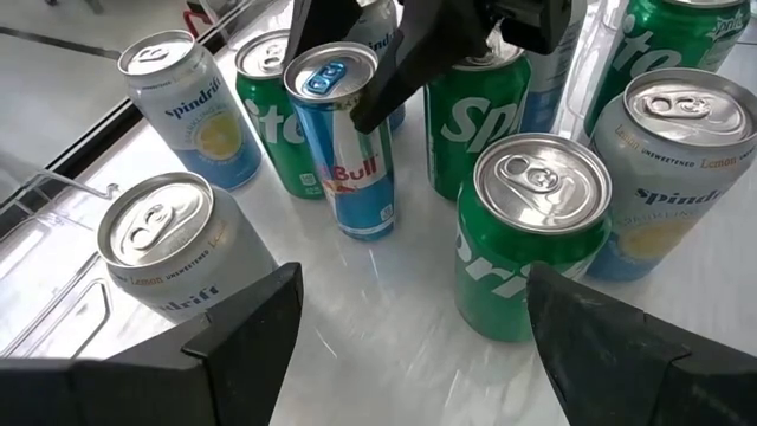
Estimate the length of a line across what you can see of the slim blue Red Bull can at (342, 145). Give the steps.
True size ≈ 13.9 cm
Edge pixels: (326, 44), (358, 238)
Size in the image = √((358 - 326)² + (238 - 44)²) = 197 px
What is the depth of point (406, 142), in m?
0.361
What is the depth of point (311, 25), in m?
0.220
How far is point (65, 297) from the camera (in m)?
0.310
